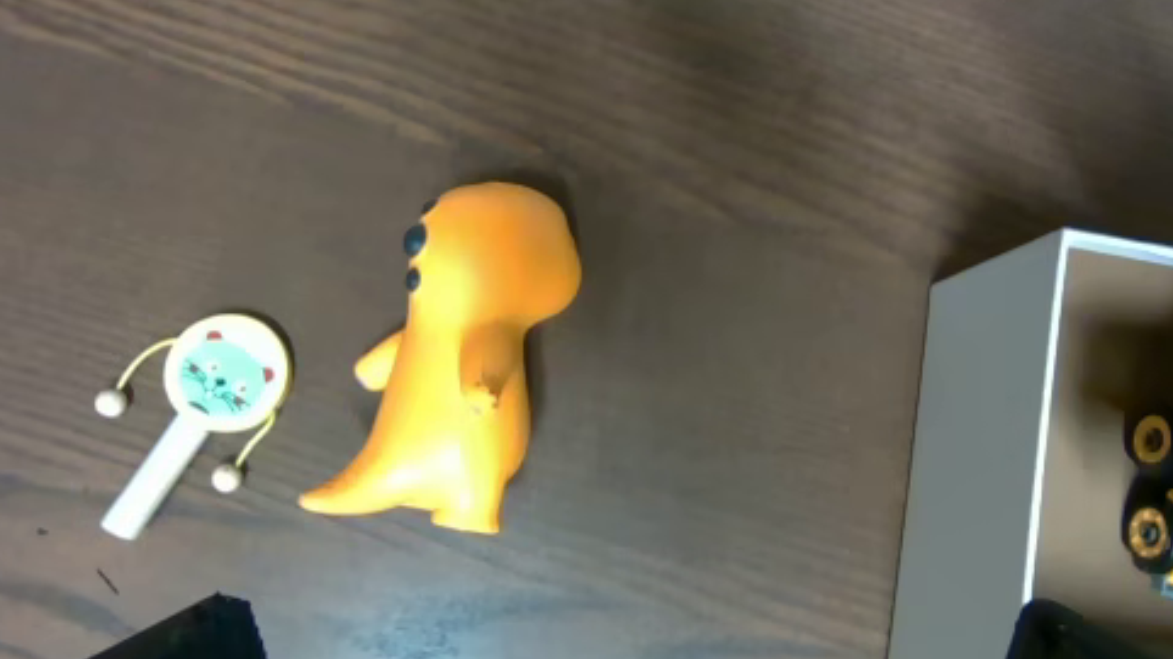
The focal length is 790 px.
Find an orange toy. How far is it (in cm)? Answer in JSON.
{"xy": [495, 276], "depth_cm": 29.8}
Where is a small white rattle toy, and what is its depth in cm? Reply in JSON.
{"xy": [229, 361], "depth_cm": 33.6}
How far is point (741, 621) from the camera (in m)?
0.352
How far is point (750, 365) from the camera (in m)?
0.364
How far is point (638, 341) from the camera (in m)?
0.361
